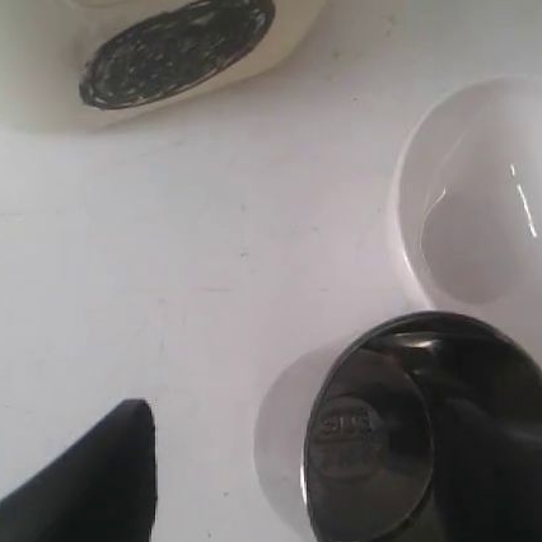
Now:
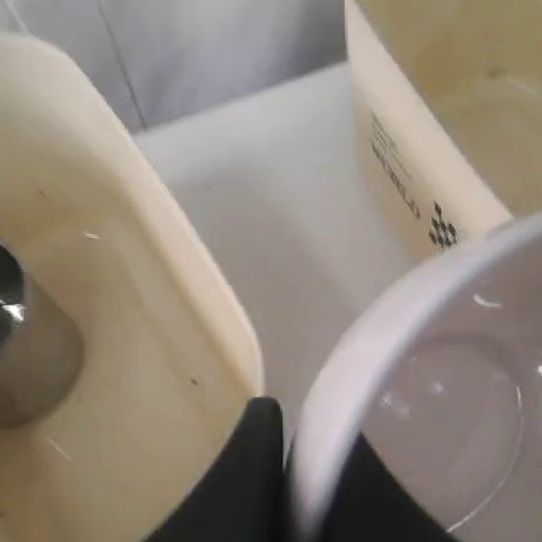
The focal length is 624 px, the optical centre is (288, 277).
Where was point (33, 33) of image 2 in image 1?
out of view
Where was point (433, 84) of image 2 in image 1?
out of view
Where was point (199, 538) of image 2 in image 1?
on the gripper
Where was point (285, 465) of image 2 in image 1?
on the gripper
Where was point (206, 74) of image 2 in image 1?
out of view
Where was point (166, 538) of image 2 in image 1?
on the gripper
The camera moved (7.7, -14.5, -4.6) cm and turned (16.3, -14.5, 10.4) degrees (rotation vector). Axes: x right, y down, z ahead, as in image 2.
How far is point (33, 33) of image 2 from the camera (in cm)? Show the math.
Same point in image 1: out of view, so can't triangulate
Depth ~ 43.6 cm
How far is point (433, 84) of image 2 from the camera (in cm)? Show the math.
Same point in image 1: out of view, so can't triangulate
Depth ~ 44.5 cm
